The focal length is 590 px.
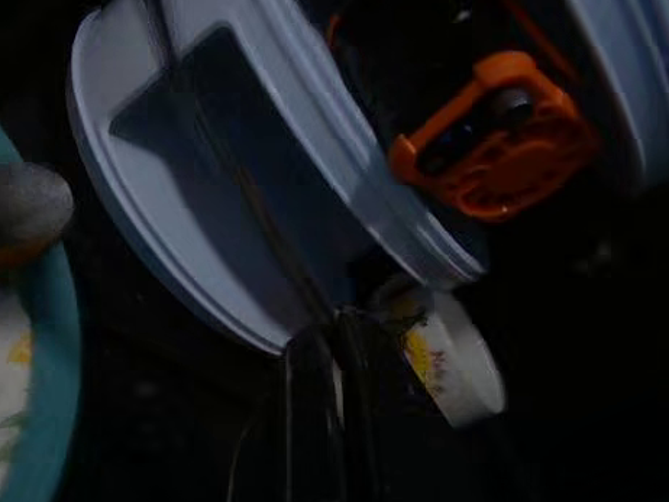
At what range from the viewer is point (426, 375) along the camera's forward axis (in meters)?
0.352

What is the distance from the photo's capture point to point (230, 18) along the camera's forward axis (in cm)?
23.4

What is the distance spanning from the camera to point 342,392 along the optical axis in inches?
3.20

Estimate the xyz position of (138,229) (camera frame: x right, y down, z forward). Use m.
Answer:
(-0.085, -0.009, 0.247)

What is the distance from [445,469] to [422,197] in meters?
0.196

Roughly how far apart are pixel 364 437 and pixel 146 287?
0.214 m

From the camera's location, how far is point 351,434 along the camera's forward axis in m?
0.074

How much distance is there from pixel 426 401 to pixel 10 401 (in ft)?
0.430

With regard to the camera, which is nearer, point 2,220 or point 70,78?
point 2,220

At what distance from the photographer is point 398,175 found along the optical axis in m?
0.243

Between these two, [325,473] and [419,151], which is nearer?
[325,473]

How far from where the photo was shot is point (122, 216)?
0.806 feet

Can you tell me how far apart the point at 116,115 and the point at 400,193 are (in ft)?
0.422

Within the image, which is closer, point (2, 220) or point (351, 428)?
point (351, 428)

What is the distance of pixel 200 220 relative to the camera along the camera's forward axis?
28.8cm

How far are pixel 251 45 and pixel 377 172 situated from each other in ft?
0.238

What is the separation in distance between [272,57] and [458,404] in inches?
9.24

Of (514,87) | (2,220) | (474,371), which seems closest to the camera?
(2,220)

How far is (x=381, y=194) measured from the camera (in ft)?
0.816

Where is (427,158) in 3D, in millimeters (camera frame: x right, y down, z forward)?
(36, -36, 232)

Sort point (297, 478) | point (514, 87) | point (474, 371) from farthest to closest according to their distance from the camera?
point (474, 371) → point (514, 87) → point (297, 478)

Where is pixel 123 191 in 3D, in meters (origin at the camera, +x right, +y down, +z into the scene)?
(-0.092, -0.026, 0.249)

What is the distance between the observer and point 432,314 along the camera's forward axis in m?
0.360
